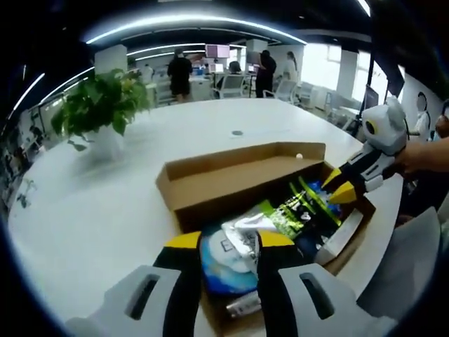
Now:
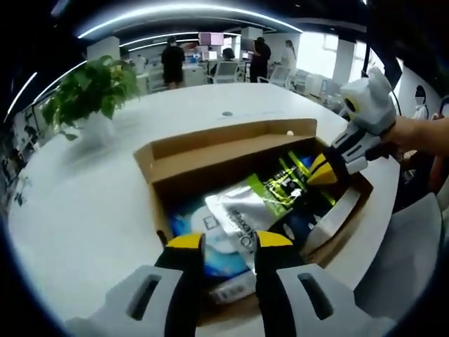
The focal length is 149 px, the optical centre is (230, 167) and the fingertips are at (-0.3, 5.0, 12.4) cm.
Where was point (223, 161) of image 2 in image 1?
[240, 191]
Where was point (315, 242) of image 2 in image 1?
[321, 260]
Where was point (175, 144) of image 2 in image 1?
[189, 166]
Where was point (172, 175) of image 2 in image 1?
[193, 204]
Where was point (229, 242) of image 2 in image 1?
[244, 263]
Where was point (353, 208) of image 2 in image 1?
[356, 230]
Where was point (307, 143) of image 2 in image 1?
[316, 167]
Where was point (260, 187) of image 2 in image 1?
[272, 212]
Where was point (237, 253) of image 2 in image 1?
[250, 272]
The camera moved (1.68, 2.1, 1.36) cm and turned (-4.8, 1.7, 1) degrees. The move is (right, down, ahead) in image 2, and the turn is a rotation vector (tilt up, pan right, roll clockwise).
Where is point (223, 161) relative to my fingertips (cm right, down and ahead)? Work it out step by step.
Same point in image 1: (240, 191)
Lens distortion: small
Without the rotation = (240, 191) rotated by (4.8, -1.7, -1) degrees = (236, 178)
Disparity in y = 178 - 161 = 17 px
Pixels from centre = 178 - 167 = 11 px
Depth = (focal length × move down - pixels from centre × move ahead) / disparity = (149 × 2.1 - 11 × 1.36) / 17 = (312.9 - 14.96) / 17 = 297.94 / 17 = 17.5 cm
Right of the camera = (x - centre x) × depth / focal length = (223 - 230) × 17.5 / 149 = -0.8 cm
Down from the camera = (y - centre y) × depth / focal length = (161 - 167) × 17.5 / 149 = -0.7 cm
Offset = (right, down, depth) - fingertips = (-0.8, -0.7, 17.5) - (-0.3, 5.0, 12.4) = (-0.5, -5.7, 5.1) cm
Between the fingers? no
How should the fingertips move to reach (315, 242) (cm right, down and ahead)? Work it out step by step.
Same point in image 1: (321, 260)
Lens distortion: too large to triangulate
Estimated depth ≈ 15.1 cm
Right of the camera ≈ 11.1 cm
Down from the camera ≈ 9.8 cm
Offset = (right, down, depth) - fingertips = (11.1, 9.8, 15.1) - (-0.3, 5.0, 12.4) = (11.4, 4.8, 2.7) cm
Between the fingers? no
